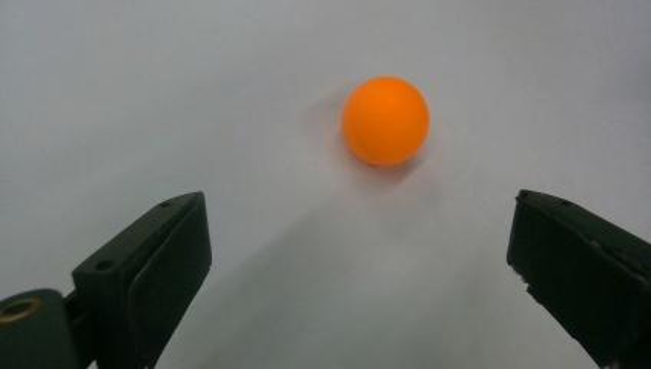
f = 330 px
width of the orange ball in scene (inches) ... 1.5
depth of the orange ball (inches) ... 5.4
